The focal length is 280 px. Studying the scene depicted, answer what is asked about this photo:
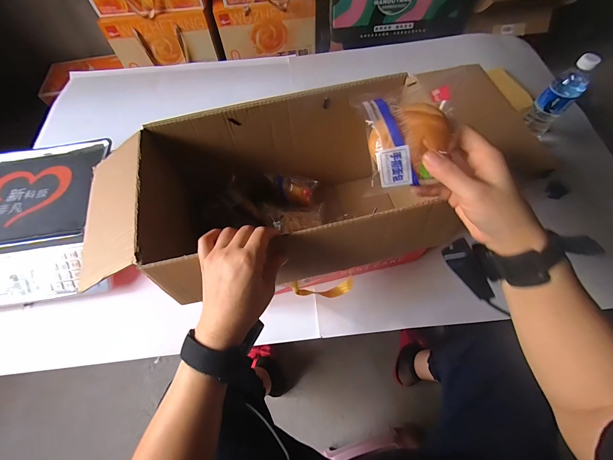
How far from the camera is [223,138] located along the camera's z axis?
1.586ft

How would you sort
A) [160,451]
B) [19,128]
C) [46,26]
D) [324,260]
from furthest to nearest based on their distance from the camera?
1. [19,128]
2. [46,26]
3. [324,260]
4. [160,451]

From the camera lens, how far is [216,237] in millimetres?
324

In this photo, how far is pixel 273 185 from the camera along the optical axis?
1.884 feet

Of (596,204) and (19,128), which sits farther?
(19,128)

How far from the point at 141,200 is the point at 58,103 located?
32.91 inches

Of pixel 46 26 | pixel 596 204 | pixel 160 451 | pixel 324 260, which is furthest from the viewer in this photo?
pixel 46 26

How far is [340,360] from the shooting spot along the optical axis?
0.907 m

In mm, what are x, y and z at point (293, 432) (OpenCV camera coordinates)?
(-37, 592, 817)

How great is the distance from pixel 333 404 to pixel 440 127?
2.868ft

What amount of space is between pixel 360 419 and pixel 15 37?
2.062 meters

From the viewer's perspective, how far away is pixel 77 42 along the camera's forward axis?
1334mm

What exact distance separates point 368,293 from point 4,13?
1.833 meters

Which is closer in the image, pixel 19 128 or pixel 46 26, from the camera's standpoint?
pixel 46 26

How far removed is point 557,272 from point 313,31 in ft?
4.250

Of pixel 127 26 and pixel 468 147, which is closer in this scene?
pixel 468 147

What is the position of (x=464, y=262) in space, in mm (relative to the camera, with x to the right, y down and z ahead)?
(173, 36, 306)

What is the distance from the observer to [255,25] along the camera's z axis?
1130mm

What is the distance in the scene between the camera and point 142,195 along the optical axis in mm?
380

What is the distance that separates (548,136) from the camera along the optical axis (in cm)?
72.9

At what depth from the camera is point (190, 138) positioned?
470 mm

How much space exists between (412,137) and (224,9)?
1176 mm

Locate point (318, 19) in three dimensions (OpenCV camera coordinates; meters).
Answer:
(0.049, -0.867, 1.150)
